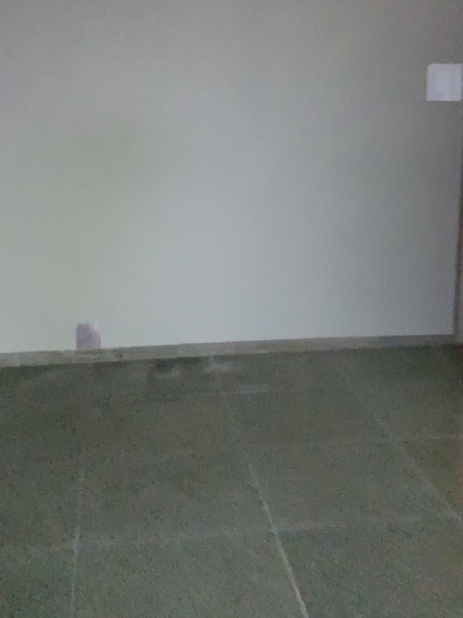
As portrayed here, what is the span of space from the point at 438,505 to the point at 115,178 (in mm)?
2499

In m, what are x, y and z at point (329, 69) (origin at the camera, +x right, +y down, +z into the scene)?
(0.56, -1.37, 4.63)

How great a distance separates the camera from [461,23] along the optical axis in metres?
4.66

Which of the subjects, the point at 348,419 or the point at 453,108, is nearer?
the point at 348,419

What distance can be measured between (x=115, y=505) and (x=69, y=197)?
2.01 meters

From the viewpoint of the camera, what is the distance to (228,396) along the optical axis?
169 inches

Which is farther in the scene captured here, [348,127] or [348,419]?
[348,127]

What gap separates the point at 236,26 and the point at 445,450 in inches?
98.8

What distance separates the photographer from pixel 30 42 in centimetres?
436

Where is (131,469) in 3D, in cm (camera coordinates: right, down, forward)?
(-41, 65, 348)

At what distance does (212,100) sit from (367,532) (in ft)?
8.49

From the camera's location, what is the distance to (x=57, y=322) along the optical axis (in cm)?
478

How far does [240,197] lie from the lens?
4.75m

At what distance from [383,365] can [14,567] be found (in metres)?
2.56

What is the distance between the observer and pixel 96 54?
14.5 ft

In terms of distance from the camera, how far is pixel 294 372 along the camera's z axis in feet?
15.2

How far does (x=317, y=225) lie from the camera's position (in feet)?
15.9

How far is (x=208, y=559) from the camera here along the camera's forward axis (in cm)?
284

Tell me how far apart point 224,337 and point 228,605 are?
8.07 feet

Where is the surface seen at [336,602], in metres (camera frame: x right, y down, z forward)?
(0.32, 0.89, 2.61)
